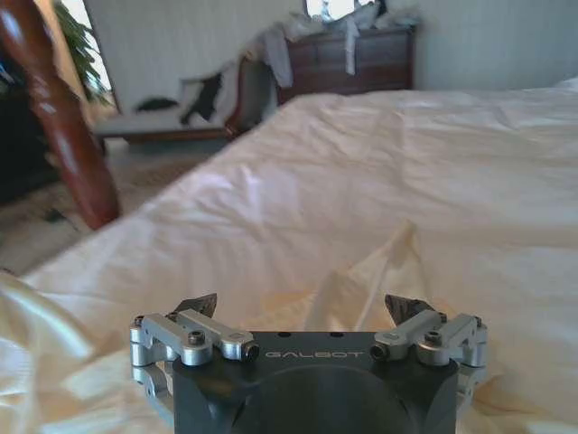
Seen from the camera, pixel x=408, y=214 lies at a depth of 0.555m.
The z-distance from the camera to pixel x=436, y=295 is 0.385m.
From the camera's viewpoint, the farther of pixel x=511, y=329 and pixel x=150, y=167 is pixel x=150, y=167.
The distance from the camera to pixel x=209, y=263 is 0.480m.
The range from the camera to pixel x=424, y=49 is 3.048m.
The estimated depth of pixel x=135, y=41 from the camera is 3.785m.
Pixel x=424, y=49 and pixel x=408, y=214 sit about 3.072m from each other.
